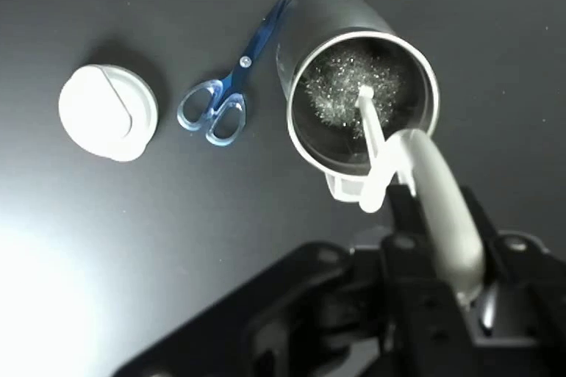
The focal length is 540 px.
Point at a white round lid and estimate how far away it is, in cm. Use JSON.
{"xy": [106, 98], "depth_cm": 49.2}
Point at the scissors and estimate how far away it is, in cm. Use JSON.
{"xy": [224, 88], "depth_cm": 51.1}
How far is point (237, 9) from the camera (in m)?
0.49
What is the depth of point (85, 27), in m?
0.48
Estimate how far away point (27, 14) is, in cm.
47.3
